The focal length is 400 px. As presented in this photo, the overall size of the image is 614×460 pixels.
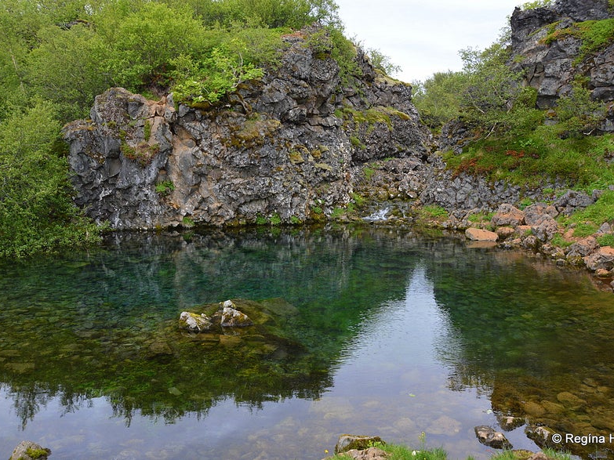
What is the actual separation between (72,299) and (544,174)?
143 feet

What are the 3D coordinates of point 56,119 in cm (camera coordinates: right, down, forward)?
(-2724, -1205, 4404)

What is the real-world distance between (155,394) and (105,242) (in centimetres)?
2789

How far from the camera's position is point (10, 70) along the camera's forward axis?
158ft

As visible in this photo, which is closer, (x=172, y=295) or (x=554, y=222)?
(x=172, y=295)

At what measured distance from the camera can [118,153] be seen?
4131cm

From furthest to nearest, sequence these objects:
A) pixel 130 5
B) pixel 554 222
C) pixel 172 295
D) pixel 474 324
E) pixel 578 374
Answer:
pixel 130 5, pixel 554 222, pixel 172 295, pixel 474 324, pixel 578 374

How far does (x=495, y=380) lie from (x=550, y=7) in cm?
6110

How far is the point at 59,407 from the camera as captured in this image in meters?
12.8

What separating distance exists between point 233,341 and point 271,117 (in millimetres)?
34277

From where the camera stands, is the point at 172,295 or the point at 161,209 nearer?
the point at 172,295

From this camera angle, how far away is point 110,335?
17.9 m

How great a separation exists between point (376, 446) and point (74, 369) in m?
11.5

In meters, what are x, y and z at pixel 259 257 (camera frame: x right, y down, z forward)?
(-3.93, 2.26, 33.09)

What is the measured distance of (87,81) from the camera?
4507cm

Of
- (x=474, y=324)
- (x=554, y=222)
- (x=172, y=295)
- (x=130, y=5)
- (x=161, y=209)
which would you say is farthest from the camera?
(x=130, y=5)

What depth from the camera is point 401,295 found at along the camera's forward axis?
79.7 feet

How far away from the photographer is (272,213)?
46530 mm

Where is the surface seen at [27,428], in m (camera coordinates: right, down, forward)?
(-8.16, 5.79, 11.80)

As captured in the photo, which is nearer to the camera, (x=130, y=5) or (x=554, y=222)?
(x=554, y=222)

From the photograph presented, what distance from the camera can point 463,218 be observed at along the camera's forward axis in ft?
145

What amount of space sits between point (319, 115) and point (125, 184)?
26.6 metres

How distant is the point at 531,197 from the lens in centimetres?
4124
